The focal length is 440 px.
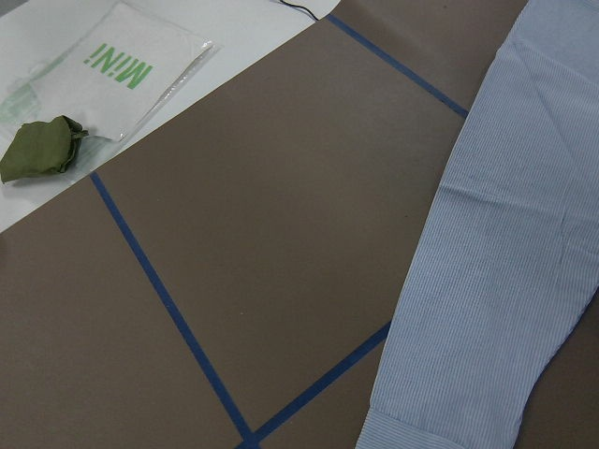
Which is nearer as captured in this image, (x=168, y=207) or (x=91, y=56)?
(x=168, y=207)

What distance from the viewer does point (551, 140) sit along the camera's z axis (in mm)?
479

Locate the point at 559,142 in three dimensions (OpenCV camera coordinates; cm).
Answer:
(28.4, -9.3, 47.5)

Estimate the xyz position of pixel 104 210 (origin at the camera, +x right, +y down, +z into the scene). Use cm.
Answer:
(-24.4, -2.0, 54.3)

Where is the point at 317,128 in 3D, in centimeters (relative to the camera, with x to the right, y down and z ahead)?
(2.2, -12.3, 54.4)

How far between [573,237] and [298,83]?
0.373m

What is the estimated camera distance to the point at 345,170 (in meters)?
0.509

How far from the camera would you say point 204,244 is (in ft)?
1.627

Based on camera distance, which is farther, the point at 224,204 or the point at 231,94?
the point at 231,94

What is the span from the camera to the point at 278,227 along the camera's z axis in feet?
1.608

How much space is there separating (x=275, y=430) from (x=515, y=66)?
49.5cm

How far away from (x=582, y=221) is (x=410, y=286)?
0.184 meters

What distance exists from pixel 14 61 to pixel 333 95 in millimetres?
726

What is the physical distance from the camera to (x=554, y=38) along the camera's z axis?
21.32 inches

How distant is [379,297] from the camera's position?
0.435 m

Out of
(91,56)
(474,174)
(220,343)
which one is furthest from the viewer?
(91,56)

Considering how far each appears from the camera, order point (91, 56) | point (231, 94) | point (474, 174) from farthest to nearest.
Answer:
1. point (91, 56)
2. point (231, 94)
3. point (474, 174)

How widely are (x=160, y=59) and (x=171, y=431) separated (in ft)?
2.150

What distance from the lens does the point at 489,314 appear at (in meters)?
0.407

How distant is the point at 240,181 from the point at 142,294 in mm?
170

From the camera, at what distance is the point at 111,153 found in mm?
721

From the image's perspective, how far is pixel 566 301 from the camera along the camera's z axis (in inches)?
15.79

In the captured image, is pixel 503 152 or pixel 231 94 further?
pixel 231 94
